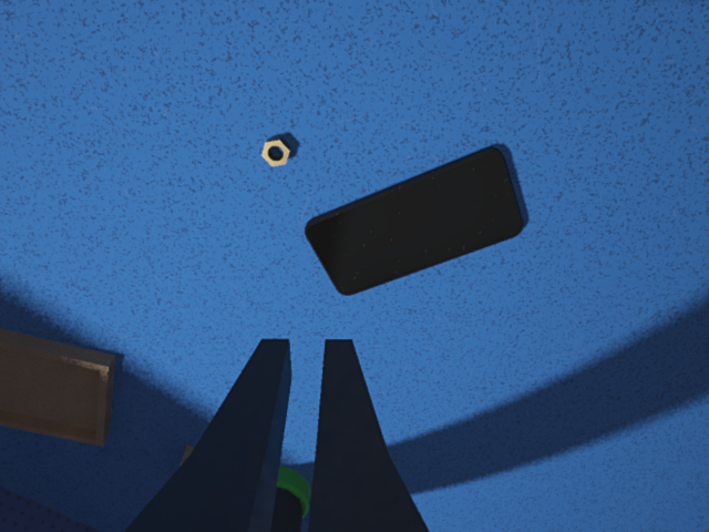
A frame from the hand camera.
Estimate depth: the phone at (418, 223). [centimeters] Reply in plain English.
Depth: 33.2 cm.
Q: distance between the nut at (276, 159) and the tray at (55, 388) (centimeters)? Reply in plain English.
Around 31.2 cm.
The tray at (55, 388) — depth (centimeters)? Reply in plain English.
Roughly 43.5 cm from the viewpoint.
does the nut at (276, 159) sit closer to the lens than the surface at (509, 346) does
yes
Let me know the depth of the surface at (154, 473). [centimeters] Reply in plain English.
Somewhere near 50.9 cm.
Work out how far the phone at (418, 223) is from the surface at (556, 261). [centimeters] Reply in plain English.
The distance is about 11.3 cm.
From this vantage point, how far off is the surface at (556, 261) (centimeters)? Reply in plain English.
35.7 cm, roughly.
